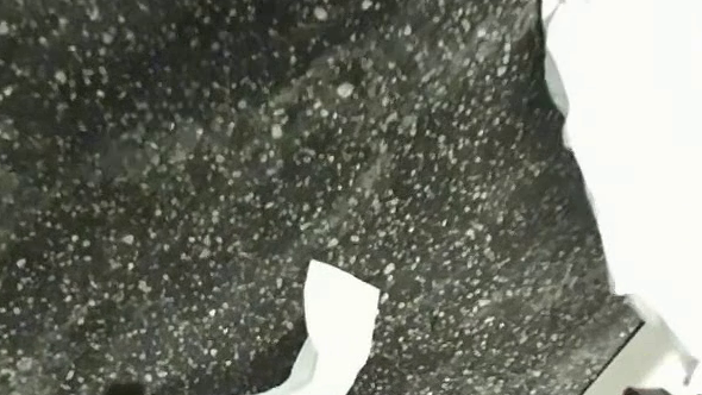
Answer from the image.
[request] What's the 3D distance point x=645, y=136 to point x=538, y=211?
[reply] About 5.0 centimeters
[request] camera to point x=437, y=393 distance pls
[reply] About 35.3 centimeters
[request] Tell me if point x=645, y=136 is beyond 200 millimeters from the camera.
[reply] Yep
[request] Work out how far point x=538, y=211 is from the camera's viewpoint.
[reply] About 33.0 centimeters
